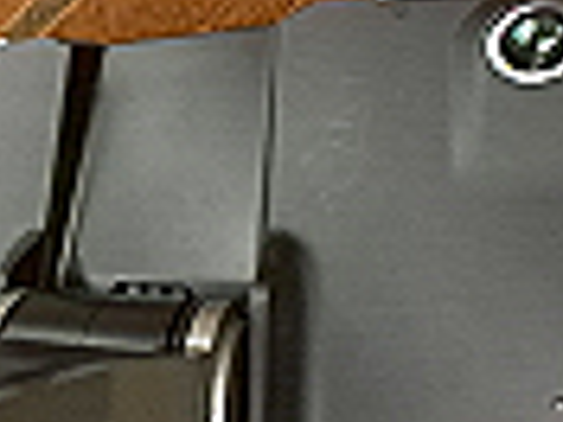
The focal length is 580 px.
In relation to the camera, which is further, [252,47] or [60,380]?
[252,47]

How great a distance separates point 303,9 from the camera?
1.534 ft

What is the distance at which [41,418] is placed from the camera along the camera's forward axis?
184 millimetres

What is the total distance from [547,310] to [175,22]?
578 millimetres

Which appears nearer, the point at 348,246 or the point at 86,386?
the point at 86,386

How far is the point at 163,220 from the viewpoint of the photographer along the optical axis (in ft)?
1.544

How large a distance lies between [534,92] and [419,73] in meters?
0.074

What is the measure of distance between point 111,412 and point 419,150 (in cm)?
28.3

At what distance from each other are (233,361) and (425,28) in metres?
0.278

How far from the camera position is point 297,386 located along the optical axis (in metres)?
0.396

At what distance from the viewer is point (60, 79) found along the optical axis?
1.616 ft

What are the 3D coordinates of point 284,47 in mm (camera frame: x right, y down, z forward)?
(1, -128, 462)

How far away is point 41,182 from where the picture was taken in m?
0.471

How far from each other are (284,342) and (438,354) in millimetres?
99

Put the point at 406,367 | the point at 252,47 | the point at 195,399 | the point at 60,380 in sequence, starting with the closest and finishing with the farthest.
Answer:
the point at 60,380, the point at 195,399, the point at 406,367, the point at 252,47

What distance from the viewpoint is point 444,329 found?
0.400 m

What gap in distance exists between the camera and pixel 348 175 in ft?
1.404

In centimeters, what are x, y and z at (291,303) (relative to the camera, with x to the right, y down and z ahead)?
(0.6, 6.5, 40.9)

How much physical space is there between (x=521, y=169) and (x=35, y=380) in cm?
33.8

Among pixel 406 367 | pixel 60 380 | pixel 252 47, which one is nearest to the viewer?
pixel 60 380

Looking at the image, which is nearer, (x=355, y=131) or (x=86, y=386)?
(x=86, y=386)

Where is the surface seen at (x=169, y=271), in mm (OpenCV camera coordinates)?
(-90, 49, 455)

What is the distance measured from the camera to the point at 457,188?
0.416 m
